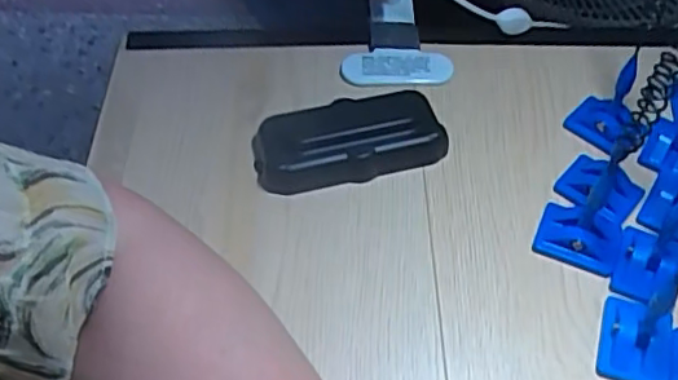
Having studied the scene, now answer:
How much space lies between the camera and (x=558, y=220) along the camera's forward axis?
1.311 ft

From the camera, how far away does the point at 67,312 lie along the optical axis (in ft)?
0.945

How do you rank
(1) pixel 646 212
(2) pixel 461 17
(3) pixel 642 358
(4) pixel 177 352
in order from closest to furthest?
(4) pixel 177 352
(3) pixel 642 358
(1) pixel 646 212
(2) pixel 461 17

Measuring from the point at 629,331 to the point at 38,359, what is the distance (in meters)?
0.265

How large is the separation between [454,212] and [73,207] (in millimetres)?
208

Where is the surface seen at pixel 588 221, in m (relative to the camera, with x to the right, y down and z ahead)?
(0.136, 0.017, 0.388)

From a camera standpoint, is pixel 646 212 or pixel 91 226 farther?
pixel 646 212

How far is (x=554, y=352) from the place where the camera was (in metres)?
0.361

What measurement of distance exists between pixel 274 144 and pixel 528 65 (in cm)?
20.6

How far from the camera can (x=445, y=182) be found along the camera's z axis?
1.409ft

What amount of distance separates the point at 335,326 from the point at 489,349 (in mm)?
78

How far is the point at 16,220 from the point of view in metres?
0.280

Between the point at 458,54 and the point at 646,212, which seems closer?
the point at 646,212

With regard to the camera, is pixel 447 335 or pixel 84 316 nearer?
pixel 84 316

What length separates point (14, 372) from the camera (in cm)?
29.3

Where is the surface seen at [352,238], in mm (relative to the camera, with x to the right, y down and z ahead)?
(8, 27, 403)

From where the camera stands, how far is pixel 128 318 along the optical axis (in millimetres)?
297

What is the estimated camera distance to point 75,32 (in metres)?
1.472

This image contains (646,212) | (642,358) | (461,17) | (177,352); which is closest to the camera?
(177,352)

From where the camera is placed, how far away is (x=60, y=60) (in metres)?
1.454

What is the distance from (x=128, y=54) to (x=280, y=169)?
0.488 ft

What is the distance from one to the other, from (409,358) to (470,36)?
24.2 centimetres

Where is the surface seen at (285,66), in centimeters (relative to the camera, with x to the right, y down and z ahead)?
(-3.4, -7.9, 47.3)
